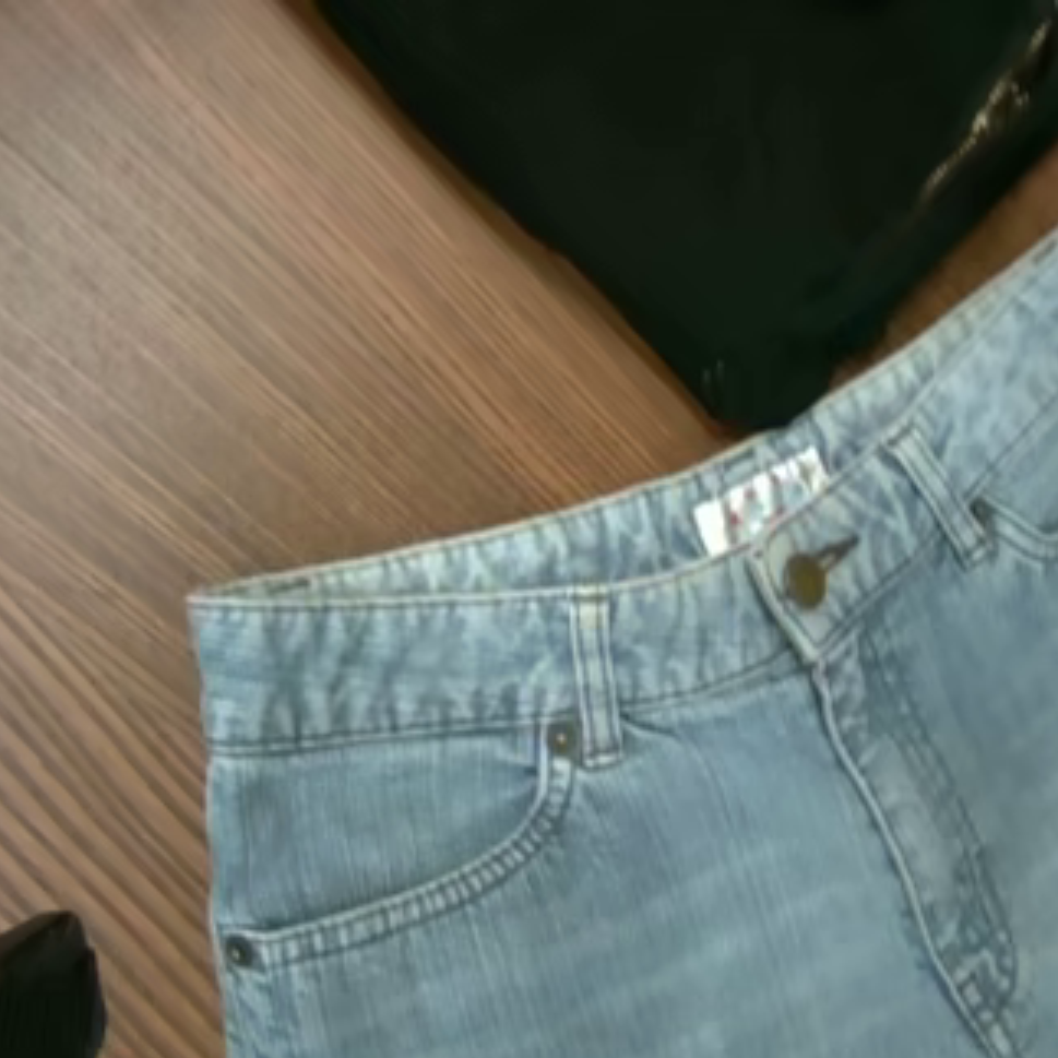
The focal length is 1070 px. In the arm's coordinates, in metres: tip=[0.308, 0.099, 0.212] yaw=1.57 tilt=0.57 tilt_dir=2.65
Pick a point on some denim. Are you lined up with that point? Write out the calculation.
Denim: pixel (702, 853)
Where the gripper would land: (396, 737)
Gap right in the picture ≈ 0.096 m
Gap up in the picture ≈ -0.039 m
Picture right, in the arm's axes = (cos(yaw), sin(yaw)) = (cos(1.57), sin(1.57)) = (0.001, 1.000)
Picture up, in the arm's axes = (-sin(yaw), cos(yaw)) = (-1.000, 0.001)
Move = gap right × picture right + gap up × picture up = 0.096 × (0.001, 1.000) + (-0.039) × (-1.000, 0.001) = (0.039, 0.096) m
New position = tip + move = (0.308, 0.099) + (0.039, 0.096) = (0.347, 0.195) m
Distance to move = √(0.039² + 0.096²) = 0.104 m
Lined up (within 0.02 m)? 0.104 ≥ 0.02, so no
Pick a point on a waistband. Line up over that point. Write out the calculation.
Waistband: pixel (565, 617)
Where the gripper would land: (396, 737)
Gap right in the picture ≈ 0.049 m
Gap up in the picture ≈ 0.035 m
Picture right, in the arm's axes = (cos(yaw), sin(yaw)) = (cos(1.57), sin(1.57)) = (0.001, 1.000)
Picture up, in the arm's axes = (-sin(yaw), cos(yaw)) = (-1.000, 0.001)
Move = gap right × picture right + gap up × picture up = 0.049 × (0.001, 1.000) + 0.035 × (-1.000, 0.001) = (-0.035, 0.049) m
New position = tip + move = (0.308, 0.099) + (-0.035, 0.049) = (0.273, 0.148) m
Distance to move = √((-0.035)² + 0.049²) = 0.060 m
Lined up before moving (within 0.02 m)? 0.060 ≥ 0.02, so no
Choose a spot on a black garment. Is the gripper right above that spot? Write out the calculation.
Black garment: pixel (755, 149)
Where the gripper would land: (396, 737)
Gap right in the picture ≈ 0.097 m
Gap up in the picture ≈ 0.171 m
Picture right, in the arm's axes = (cos(yaw), sin(yaw)) = (cos(1.57), sin(1.57)) = (0.001, 1.000)
Picture up, in the arm's axes = (-sin(yaw), cos(yaw)) = (-1.000, 0.001)
Move = gap right × picture right + gap up × picture up = 0.097 × (0.001, 1.000) + 0.171 × (-1.000, 0.001) = (-0.171, 0.097) m
New position = tip + move = (0.308, 0.099) + (-0.171, 0.097) = (0.137, 0.196) m
Distance to move = √((-0.171)² + 0.097²) = 0.197 m
Lined up (within 0.02 m)? 0.197 ≥ 0.02, so no
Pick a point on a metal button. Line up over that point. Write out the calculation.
Metal button: pixel (804, 578)
Where the gripper would land: (396, 737)
Gap right in the picture ≈ 0.130 m
Gap up in the picture ≈ 0.048 m
Picture right, in the arm's axes = (cos(yaw), sin(yaw)) = (cos(1.57), sin(1.57)) = (0.001, 1.000)
Picture up, in the arm's axes = (-sin(yaw), cos(yaw)) = (-1.000, 0.001)
Move = gap right × picture right + gap up × picture up = 0.130 × (0.001, 1.000) + 0.048 × (-1.000, 0.001) = (-0.048, 0.130) m
New position = tip + move = (0.308, 0.099) + (-0.048, 0.130) = (0.260, 0.229) m
Distance to move = √((-0.048)² + 0.130²) = 0.139 m
Lined up before moving (within 0.02 m)? 0.139 ≥ 0.02, so no
